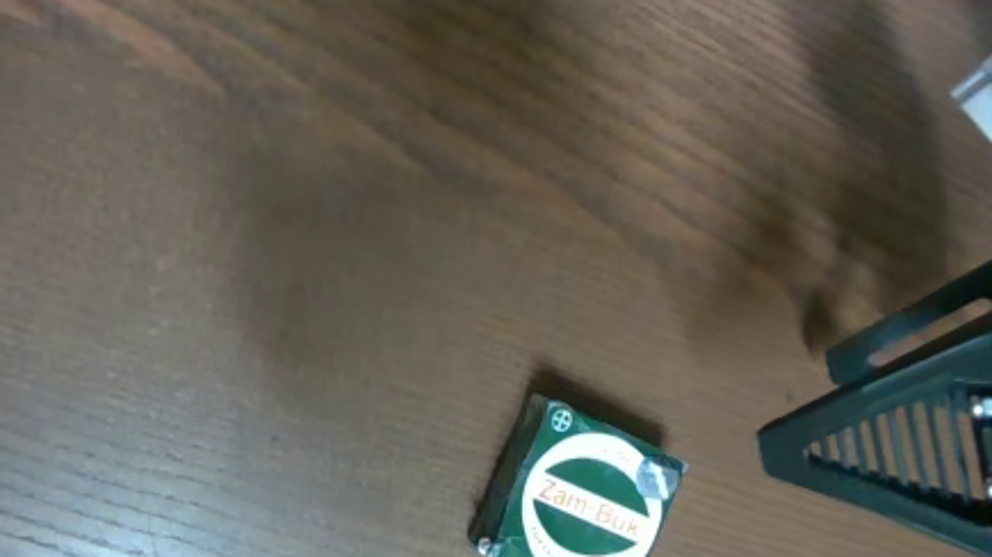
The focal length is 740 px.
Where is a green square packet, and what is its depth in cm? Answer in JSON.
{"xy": [587, 482], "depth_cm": 27.0}
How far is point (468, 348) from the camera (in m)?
0.283
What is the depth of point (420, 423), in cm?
27.7
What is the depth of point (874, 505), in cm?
20.2
